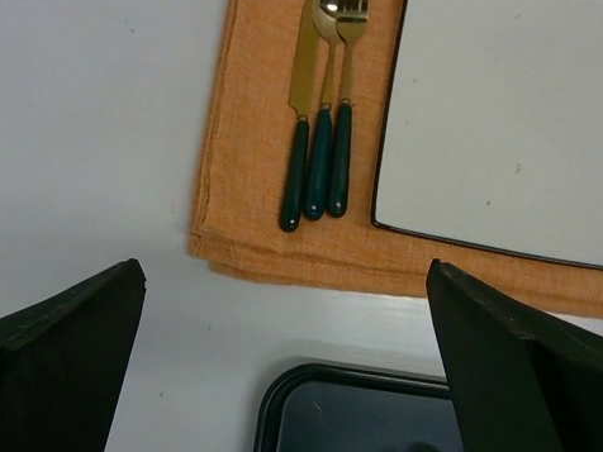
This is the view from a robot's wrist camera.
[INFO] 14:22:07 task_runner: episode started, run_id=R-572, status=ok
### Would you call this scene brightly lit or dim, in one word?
Dim

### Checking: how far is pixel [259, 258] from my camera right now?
35.6 centimetres.

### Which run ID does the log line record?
R-572

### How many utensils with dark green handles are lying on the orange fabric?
There are three of them.

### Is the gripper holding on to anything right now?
No, nothing

